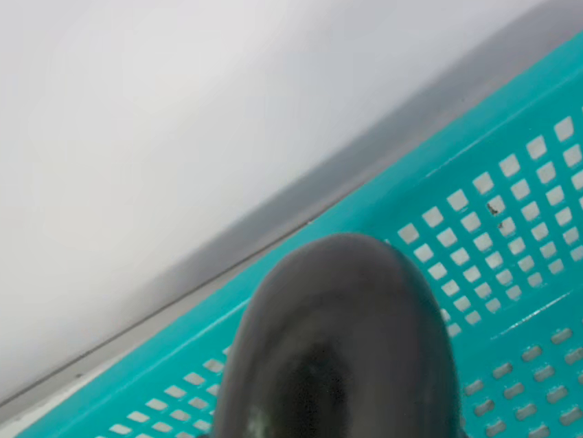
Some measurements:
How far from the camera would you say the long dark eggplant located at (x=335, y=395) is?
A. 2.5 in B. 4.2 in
A.
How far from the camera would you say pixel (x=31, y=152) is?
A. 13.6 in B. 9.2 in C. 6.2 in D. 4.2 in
B.
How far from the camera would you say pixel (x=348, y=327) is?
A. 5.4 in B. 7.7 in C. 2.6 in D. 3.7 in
C.
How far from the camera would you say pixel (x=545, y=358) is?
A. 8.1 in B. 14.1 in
A.
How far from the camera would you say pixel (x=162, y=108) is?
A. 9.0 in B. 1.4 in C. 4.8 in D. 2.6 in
A.
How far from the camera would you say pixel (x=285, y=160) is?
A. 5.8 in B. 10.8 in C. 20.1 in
B.
